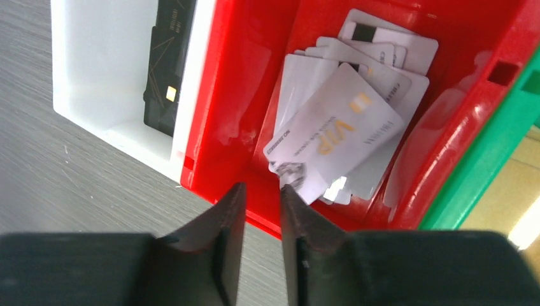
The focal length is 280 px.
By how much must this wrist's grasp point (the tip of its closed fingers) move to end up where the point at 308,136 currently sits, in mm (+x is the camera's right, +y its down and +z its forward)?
(31, -32, 38)

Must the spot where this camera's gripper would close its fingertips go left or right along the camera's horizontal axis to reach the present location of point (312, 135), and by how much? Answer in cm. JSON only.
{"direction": "right", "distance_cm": 3.4}

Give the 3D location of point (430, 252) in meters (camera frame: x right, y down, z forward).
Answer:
(0.019, 0.011, 0.032)

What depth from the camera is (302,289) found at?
0.225ft

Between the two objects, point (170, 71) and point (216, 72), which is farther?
point (170, 71)

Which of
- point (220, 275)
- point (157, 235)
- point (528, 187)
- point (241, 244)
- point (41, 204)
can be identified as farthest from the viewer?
point (41, 204)

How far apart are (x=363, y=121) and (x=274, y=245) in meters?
0.136

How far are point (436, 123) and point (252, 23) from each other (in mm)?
99

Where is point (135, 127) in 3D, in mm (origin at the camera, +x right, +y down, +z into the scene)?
(-117, -26, 243)

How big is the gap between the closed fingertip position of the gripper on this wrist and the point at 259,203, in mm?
53

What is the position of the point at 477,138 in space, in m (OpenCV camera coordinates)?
(0.076, -0.007, 0.098)

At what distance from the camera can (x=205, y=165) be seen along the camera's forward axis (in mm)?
162

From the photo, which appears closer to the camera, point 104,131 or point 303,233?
point 303,233

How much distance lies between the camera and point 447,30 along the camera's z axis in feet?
0.494

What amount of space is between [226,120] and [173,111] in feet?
0.308

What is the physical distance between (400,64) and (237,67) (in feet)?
0.311

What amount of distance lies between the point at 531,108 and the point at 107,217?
1.291 feet

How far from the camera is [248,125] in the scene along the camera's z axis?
189mm

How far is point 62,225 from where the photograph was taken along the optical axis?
396 mm

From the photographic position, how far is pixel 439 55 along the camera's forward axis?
155 mm

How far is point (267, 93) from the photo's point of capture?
0.192 metres

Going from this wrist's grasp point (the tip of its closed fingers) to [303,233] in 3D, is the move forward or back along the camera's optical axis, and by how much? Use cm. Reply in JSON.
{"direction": "back", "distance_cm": 7.0}

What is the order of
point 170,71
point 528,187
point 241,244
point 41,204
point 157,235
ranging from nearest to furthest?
point 241,244 → point 528,187 → point 170,71 → point 157,235 → point 41,204

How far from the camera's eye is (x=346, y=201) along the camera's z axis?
19.3 cm

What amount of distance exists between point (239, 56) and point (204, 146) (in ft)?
0.167

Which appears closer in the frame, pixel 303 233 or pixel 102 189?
pixel 303 233

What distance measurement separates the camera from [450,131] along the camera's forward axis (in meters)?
0.101
